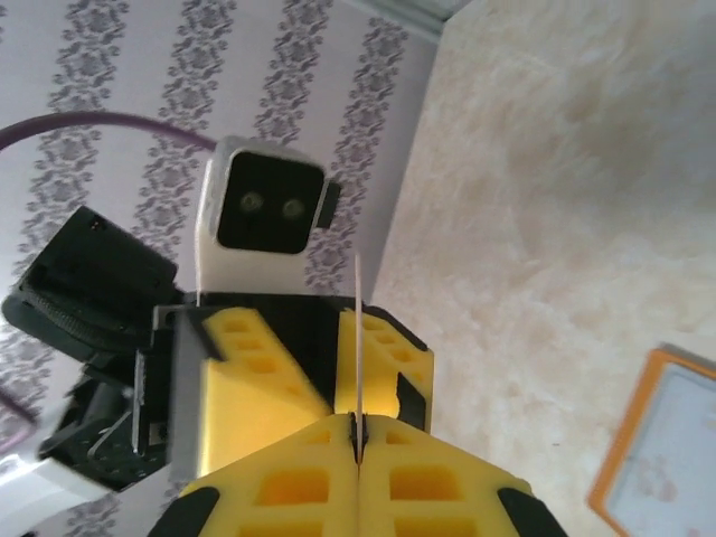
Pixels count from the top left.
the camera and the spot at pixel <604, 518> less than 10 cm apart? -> no
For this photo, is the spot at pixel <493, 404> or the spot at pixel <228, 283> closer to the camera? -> the spot at pixel <228, 283>
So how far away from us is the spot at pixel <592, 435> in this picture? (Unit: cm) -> 27.9 cm
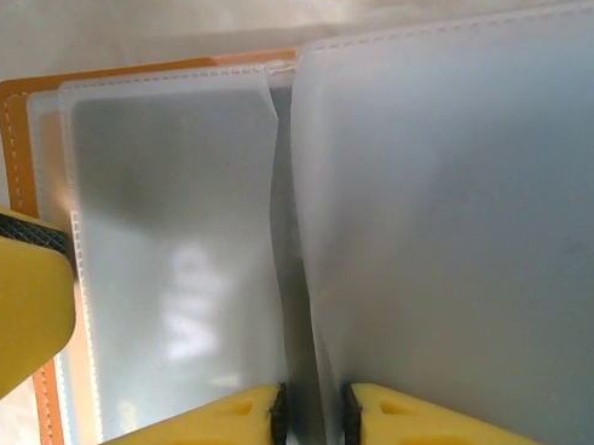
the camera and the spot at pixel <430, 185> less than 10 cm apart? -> yes
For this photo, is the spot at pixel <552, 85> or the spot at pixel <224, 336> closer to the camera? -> the spot at pixel <552, 85>
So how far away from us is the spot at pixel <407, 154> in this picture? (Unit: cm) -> 7.7 cm
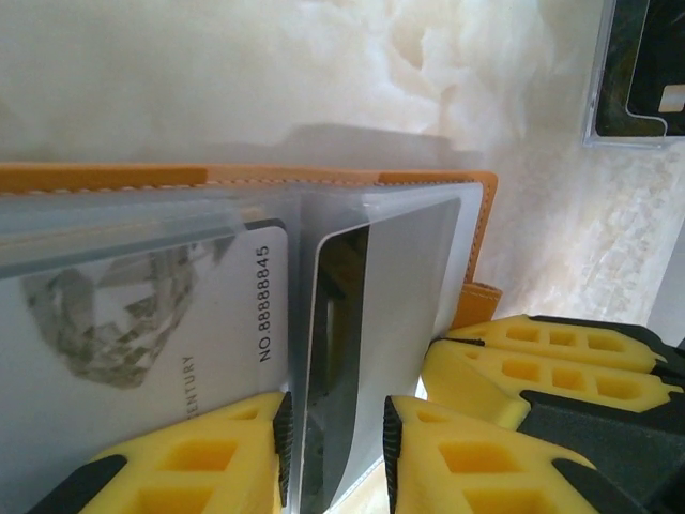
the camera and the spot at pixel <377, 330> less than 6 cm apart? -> no
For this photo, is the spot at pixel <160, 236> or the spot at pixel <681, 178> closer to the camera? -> the spot at pixel <160, 236>
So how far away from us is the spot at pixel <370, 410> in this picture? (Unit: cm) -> 11.4 cm
